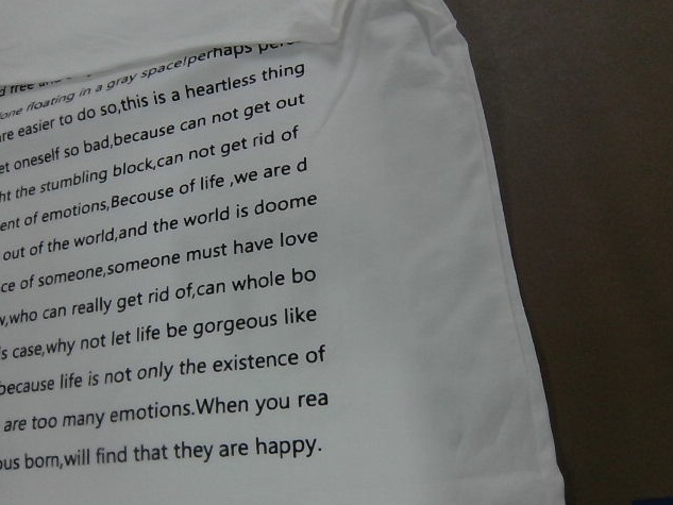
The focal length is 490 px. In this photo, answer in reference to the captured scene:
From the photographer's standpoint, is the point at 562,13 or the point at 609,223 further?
the point at 562,13

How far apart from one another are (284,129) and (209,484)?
209mm

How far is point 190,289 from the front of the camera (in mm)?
297

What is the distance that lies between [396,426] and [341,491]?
4.2cm

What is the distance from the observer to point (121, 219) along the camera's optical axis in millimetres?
322

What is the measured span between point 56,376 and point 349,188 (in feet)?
0.708

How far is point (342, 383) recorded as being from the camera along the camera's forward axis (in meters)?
0.260

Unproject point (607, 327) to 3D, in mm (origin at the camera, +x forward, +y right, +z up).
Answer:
(234, 130, -36)

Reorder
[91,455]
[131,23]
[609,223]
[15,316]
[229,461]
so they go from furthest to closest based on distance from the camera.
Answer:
[131,23] > [15,316] > [91,455] > [229,461] > [609,223]

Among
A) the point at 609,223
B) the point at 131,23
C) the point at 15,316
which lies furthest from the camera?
the point at 131,23

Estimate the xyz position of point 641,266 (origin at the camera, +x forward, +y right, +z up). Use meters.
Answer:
(0.237, 0.148, -0.007)

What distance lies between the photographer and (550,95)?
0.268 metres

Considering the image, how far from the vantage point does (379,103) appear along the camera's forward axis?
0.293 m

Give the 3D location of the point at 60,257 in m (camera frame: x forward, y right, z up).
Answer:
(0.327, -0.184, -0.004)

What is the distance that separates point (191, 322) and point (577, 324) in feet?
0.687

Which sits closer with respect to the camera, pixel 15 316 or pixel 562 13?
pixel 562 13

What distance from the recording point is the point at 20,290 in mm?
329

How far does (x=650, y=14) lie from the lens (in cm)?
26.4

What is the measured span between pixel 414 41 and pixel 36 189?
0.276 metres

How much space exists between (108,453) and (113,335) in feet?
0.223

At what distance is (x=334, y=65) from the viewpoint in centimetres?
30.7

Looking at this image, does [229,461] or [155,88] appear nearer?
[229,461]

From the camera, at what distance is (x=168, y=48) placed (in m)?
0.342
